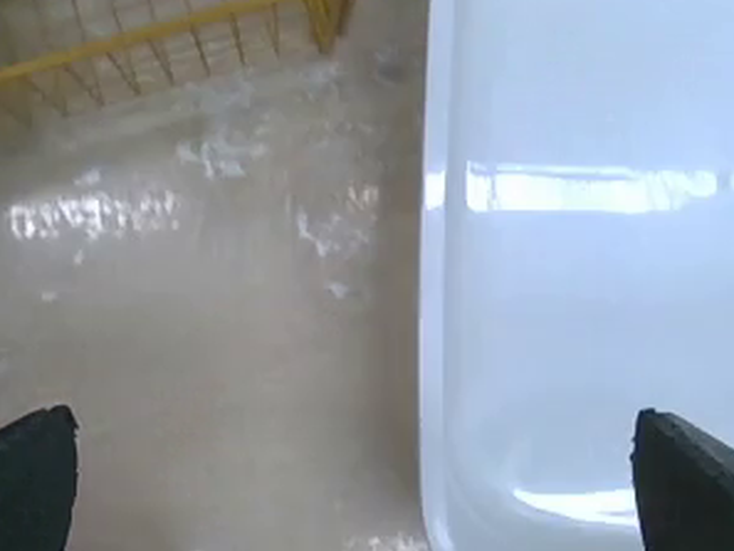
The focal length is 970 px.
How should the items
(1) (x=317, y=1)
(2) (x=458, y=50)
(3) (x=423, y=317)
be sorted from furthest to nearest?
(2) (x=458, y=50), (1) (x=317, y=1), (3) (x=423, y=317)

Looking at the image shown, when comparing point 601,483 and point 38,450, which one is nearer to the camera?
point 38,450

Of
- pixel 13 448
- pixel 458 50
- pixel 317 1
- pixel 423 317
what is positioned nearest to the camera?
pixel 13 448

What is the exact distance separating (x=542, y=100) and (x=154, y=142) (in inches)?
6.29

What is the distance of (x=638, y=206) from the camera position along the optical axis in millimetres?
403

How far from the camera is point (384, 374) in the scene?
1.305ft

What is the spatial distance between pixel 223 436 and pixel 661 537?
0.282 metres

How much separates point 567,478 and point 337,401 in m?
0.101

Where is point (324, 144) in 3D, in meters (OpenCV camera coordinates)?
(-0.017, -0.054, 0.396)

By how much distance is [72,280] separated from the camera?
0.389m

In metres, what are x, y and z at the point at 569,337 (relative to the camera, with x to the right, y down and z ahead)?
(0.085, 0.026, 0.400)

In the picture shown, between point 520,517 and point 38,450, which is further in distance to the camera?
point 520,517

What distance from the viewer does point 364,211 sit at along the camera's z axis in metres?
0.397

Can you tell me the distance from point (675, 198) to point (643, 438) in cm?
28.6

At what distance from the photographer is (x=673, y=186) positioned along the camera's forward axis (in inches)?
15.90

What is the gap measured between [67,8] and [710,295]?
0.290 m

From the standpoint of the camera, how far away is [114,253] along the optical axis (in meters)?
0.390

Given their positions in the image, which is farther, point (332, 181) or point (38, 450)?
point (332, 181)

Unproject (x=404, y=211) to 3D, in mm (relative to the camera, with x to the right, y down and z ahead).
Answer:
(16, -27, 398)

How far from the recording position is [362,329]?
0.397 meters

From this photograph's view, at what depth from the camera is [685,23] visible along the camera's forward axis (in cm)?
40.4

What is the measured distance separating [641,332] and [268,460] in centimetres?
16.4

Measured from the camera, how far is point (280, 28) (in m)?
0.395
